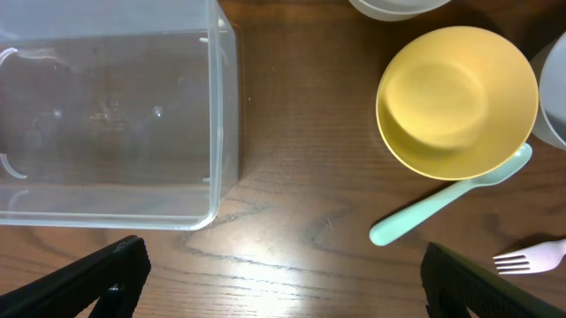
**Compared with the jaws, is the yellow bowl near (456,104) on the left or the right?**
Right

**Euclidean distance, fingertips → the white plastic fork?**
About 11.4 in

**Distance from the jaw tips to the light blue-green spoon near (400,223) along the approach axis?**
About 6.0 in

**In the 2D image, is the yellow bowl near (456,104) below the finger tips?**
No

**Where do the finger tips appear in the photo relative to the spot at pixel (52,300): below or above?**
Above

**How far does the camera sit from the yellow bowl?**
About 10.4 in

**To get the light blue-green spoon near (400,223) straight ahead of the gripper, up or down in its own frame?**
Down

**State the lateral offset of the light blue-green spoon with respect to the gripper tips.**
4.5 in to the right

